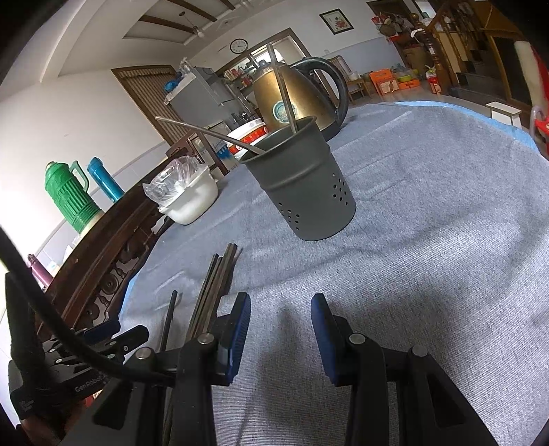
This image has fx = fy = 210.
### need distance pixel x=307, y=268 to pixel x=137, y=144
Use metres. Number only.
2.397

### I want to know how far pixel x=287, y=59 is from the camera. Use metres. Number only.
3.430

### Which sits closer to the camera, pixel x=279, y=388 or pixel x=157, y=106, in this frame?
pixel x=279, y=388

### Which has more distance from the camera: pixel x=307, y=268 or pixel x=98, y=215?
pixel x=98, y=215

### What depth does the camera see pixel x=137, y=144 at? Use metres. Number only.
1.830

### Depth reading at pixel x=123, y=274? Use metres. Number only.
0.497

